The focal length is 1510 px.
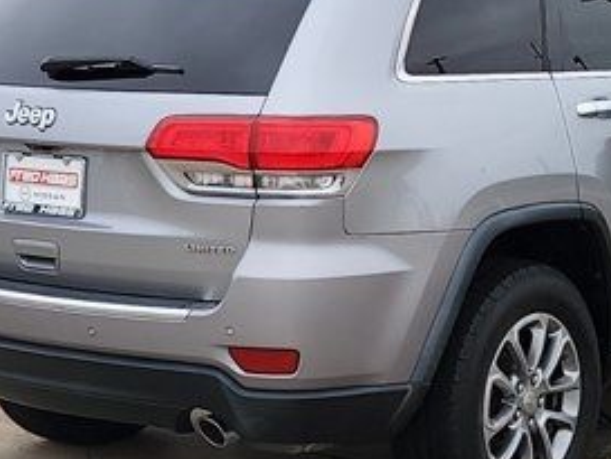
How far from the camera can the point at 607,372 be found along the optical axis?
4828mm

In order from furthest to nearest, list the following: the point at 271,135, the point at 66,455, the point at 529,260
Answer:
the point at 66,455
the point at 529,260
the point at 271,135

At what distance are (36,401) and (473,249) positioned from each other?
128cm

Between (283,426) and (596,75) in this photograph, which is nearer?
(283,426)

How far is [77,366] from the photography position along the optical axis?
410cm

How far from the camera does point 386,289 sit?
3904 mm

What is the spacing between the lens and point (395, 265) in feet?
12.9

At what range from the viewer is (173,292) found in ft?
13.0

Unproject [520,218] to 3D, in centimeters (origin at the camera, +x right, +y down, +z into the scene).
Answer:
(60, -3, 422)

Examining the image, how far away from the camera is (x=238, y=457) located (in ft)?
17.4

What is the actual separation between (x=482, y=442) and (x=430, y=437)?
0.16 metres

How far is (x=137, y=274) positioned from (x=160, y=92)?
476mm

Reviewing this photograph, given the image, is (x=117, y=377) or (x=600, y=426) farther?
(x=600, y=426)

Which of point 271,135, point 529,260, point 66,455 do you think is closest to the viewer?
point 271,135

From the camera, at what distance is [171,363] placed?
156 inches

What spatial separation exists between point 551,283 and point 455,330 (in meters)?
0.40

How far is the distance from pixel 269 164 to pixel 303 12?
47 centimetres

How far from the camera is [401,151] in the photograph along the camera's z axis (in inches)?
155

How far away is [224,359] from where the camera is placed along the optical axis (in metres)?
3.89

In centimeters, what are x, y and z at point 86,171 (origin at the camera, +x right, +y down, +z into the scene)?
(-58, -16, 408)

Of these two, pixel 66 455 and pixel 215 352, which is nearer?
pixel 215 352

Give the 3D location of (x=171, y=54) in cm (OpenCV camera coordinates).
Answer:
(-36, -47, 407)

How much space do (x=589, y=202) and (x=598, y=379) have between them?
569 millimetres
